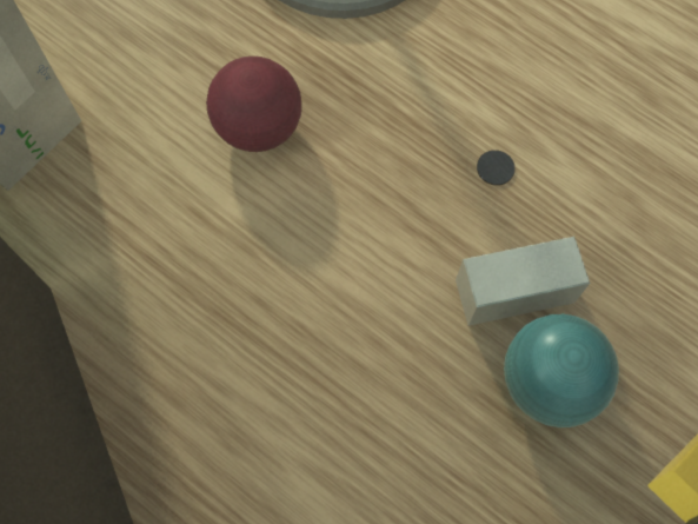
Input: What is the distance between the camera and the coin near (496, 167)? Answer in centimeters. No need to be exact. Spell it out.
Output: fifty centimetres
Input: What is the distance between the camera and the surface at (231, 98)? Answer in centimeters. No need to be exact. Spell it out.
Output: forty-six centimetres
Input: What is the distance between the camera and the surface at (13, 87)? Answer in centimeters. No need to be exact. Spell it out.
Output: forty-five centimetres
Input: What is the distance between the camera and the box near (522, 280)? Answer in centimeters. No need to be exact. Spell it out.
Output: forty-four centimetres
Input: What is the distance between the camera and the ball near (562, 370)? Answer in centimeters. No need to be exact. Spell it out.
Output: forty centimetres
